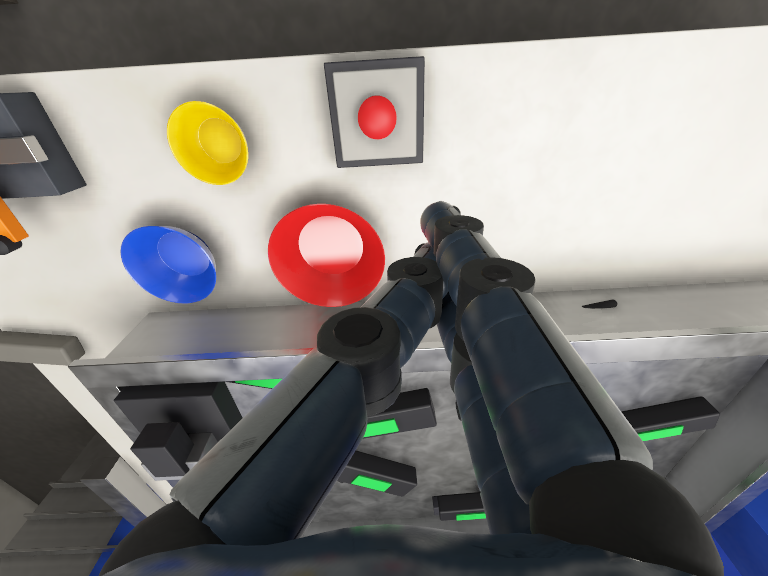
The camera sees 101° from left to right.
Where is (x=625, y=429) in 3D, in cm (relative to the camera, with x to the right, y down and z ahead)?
(3.3, 1.9, 4.3)

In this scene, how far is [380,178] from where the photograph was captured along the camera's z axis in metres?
0.48

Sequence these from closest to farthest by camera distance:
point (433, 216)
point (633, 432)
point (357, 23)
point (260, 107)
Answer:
point (633, 432) < point (433, 216) < point (260, 107) < point (357, 23)

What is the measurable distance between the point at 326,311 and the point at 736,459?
101.7cm

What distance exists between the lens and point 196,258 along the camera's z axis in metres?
0.54

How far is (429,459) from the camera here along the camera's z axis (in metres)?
0.87

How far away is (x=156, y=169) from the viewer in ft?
1.53

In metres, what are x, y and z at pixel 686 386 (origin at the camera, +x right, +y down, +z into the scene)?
(0.686, 0.223, 0.718)

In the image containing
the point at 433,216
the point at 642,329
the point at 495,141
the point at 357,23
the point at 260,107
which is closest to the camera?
the point at 433,216

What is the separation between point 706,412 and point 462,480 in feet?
2.01

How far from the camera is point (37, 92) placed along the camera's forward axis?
411 millimetres

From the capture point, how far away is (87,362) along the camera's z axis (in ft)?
1.56

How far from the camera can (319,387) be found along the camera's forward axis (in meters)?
0.06

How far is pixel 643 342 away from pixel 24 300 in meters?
1.06

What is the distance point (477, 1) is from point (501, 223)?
32.28 inches

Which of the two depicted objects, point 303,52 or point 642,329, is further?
point 303,52

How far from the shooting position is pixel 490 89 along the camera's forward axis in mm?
417

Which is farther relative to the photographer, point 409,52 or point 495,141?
point 495,141

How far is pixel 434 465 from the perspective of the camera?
891 mm

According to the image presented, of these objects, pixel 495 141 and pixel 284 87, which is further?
pixel 495 141

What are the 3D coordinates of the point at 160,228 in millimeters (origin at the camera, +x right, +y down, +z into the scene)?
(-345, -92, 489)

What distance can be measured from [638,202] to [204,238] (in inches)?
27.80

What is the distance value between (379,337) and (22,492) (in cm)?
397.9
